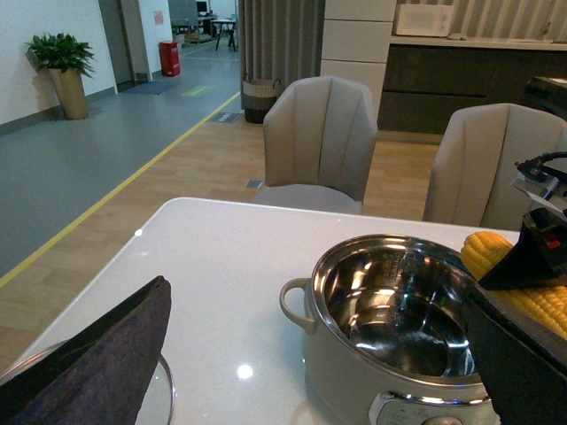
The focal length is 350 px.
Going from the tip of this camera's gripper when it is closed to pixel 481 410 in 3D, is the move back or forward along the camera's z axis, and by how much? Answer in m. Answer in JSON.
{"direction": "forward", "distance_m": 0.215}

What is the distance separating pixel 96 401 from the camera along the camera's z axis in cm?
6.7

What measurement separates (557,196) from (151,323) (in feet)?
1.052

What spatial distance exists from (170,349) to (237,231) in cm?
32.5

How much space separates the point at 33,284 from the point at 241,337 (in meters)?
1.615

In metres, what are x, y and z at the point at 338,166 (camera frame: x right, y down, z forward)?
(0.242, -0.232, 1.539)

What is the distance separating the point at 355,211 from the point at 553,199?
117.1 cm

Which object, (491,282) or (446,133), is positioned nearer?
(491,282)

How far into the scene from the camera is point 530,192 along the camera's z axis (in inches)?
11.82

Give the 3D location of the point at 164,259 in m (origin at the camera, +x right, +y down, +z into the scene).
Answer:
(-0.237, 0.081, 0.705)

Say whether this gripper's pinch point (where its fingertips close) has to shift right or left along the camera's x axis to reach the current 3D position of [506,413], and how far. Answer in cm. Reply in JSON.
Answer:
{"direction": "right", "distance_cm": 4.4}

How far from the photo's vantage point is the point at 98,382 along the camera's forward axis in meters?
0.067

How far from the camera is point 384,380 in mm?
326

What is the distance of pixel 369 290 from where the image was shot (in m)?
0.507

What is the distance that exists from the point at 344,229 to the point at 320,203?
70.1 centimetres

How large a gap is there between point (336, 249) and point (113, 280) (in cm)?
42.6

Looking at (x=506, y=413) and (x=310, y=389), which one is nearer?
(x=506, y=413)

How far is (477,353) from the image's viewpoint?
0.303 ft

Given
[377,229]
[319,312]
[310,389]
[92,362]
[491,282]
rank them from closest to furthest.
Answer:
1. [92,362]
2. [491,282]
3. [319,312]
4. [310,389]
5. [377,229]

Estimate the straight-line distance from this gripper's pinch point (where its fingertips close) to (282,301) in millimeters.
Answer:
336

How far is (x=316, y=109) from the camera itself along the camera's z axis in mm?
1478

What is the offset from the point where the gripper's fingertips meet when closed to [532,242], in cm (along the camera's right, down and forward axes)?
(18.5, -0.4, 17.1)

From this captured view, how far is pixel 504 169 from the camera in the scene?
115.0 centimetres

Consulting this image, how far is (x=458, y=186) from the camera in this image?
115.7cm

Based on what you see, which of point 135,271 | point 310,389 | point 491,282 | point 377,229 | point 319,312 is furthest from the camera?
point 377,229

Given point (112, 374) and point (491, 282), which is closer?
point (112, 374)

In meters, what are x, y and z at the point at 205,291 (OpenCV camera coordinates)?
(-0.139, 0.129, 0.631)
